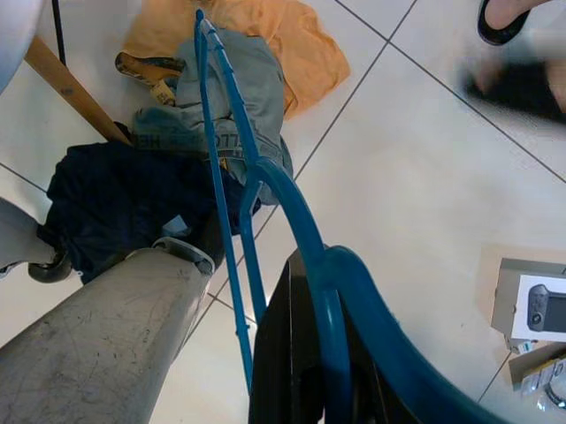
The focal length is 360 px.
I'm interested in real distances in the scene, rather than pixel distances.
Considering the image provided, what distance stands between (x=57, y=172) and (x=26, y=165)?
0.116 meters

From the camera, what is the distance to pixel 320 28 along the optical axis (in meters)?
0.648

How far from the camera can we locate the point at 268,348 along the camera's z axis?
0.068 m

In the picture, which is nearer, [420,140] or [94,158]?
[94,158]

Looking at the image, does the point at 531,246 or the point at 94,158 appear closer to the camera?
the point at 94,158

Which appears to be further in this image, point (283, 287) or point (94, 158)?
point (94, 158)

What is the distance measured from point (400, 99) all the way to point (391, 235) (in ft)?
0.855

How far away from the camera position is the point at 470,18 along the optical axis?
2.231ft

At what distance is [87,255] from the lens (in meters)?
0.561

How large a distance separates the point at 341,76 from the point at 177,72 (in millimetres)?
291

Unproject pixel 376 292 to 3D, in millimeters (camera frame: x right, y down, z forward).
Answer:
(16, 15, 61)

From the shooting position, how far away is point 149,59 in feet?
1.953

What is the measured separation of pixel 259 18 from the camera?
0.616 m

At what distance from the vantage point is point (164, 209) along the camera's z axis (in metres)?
0.576

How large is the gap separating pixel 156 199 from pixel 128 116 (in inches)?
6.48

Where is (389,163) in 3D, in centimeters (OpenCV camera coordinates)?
(20.8, -8.0, 68.4)

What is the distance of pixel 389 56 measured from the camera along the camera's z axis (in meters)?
0.668
